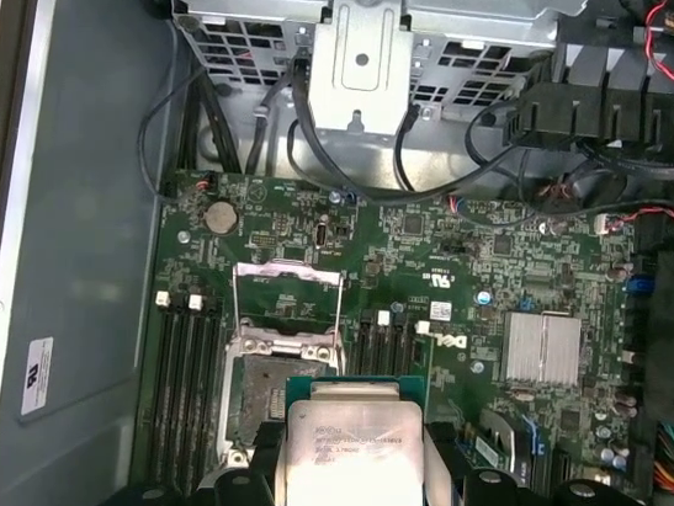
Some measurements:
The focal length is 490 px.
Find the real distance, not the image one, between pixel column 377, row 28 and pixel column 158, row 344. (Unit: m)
I'd say 0.223m.
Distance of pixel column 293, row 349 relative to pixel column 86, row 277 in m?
About 0.126m, straight-line.
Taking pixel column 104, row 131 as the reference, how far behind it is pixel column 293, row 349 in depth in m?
by 0.070m
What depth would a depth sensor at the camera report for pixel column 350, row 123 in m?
0.238m from the camera.
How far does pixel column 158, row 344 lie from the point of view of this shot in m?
The depth is 0.305m.
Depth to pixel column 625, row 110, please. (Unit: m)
Depth: 0.244m.
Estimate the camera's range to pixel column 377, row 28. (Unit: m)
0.239m or so.
